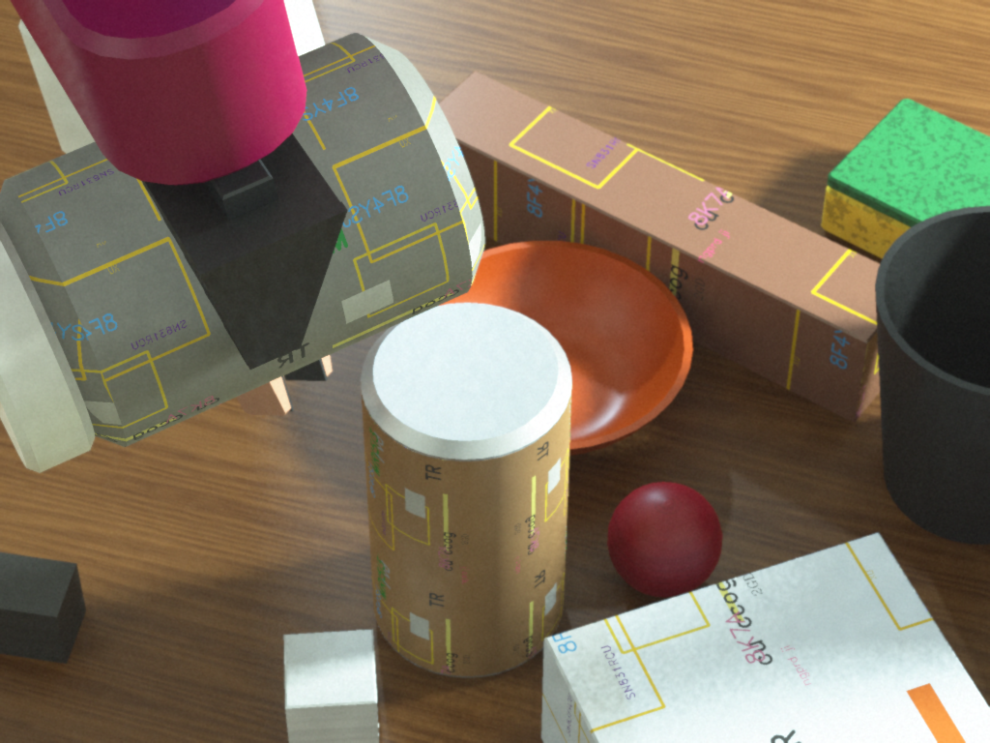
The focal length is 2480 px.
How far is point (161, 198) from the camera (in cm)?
44.7
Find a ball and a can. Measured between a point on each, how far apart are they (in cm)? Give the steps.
Ball: at (664, 539), depth ~ 83.9 cm
Can: at (467, 487), depth ~ 76.4 cm
Offset in the image plane ~ 6.9 cm
Depth offset = 83.9 - 76.4 = 7.5 cm
Distance = sqrt(offset in the image plane**2 + depth offset**2) = sqrt(6.9**2 + 7.5**2) = 10.2 cm
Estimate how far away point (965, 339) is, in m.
0.90
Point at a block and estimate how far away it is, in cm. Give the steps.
Position in the image: (331, 687)
Edge pixels: (285, 690), (375, 686)
Apparent size = sqrt((375 - 285)**2 + (690 - 686)**2) = 90 px
Real size ~ 2.9 cm
Distance = focal length * real size / apparent size = 2480 * 2.9 / 90 = 79.9 cm
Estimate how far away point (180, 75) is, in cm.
41.9
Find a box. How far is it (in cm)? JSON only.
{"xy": [682, 237], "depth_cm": 92.4}
